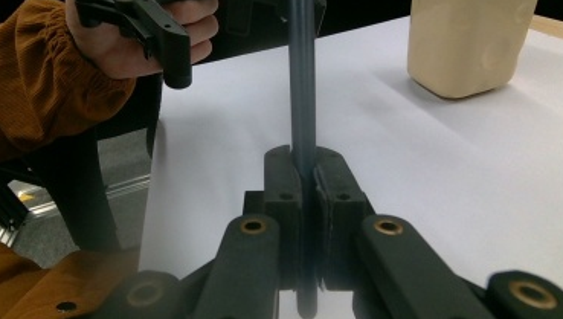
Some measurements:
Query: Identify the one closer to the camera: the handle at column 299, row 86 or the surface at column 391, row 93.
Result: The handle at column 299, row 86 is nearer.
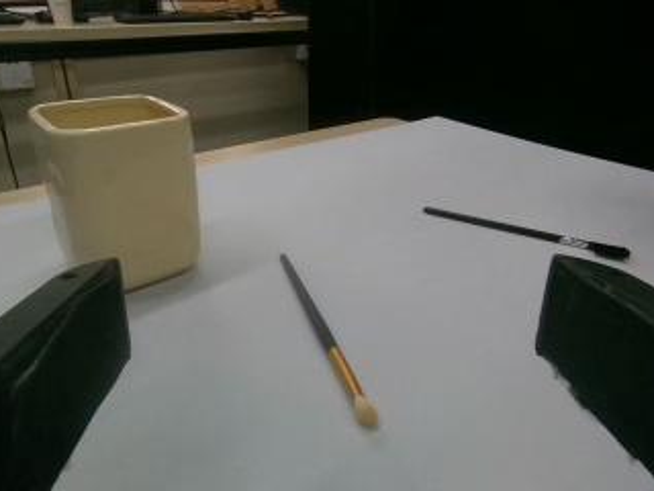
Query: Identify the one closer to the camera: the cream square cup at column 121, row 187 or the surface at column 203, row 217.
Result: The cream square cup at column 121, row 187 is nearer.
